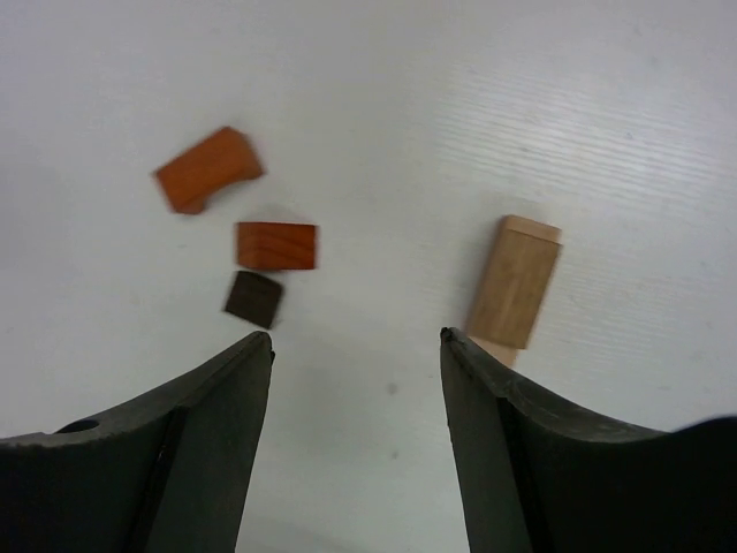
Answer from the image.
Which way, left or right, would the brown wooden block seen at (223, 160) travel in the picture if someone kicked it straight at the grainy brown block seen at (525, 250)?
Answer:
right
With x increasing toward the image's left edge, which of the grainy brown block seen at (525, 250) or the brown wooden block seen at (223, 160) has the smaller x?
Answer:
the grainy brown block
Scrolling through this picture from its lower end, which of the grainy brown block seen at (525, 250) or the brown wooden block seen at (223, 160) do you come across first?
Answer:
the grainy brown block
